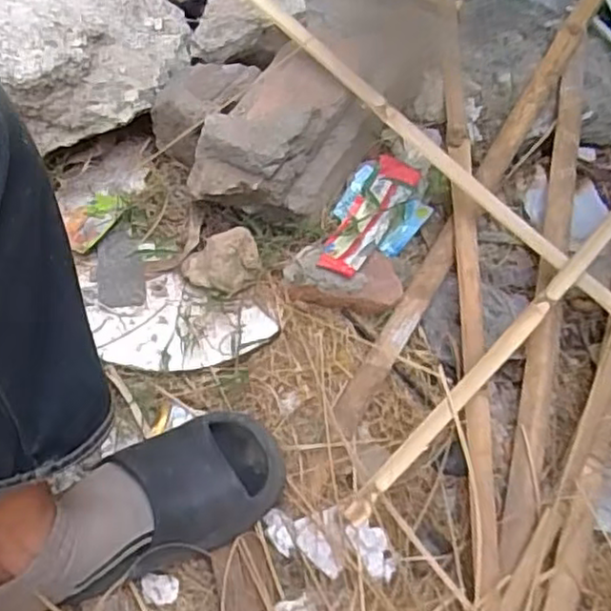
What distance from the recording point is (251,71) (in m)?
0.847

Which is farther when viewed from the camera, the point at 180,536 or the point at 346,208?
the point at 346,208

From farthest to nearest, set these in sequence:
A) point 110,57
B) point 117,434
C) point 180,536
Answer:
point 110,57 > point 117,434 > point 180,536

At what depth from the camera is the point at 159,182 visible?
0.883 meters

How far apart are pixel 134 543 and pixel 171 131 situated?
50.3 centimetres

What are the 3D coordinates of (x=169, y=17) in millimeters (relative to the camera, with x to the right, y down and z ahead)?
(-201, -429, 918)

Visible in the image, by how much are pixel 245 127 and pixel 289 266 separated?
0.177 m

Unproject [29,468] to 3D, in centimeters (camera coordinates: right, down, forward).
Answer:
(-21.9, 12.7, 51.3)

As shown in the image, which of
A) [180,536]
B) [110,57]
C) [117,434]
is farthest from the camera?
[110,57]

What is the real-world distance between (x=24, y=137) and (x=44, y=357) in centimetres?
15.5

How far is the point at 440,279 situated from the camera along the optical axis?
0.829 m

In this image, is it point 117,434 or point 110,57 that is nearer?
point 117,434

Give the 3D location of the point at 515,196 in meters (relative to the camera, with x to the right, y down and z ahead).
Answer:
(0.263, -0.147, 0.912)

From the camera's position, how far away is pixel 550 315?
78.8 cm

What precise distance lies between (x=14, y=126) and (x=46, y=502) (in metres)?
0.336

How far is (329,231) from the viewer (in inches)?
34.32

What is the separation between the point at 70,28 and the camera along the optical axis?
773 millimetres

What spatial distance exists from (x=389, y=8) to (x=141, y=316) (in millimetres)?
617

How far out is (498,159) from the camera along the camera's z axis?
2.920 ft

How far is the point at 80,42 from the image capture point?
2.537 feet

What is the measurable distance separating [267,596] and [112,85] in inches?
24.02

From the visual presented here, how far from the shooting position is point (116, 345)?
2.605 feet
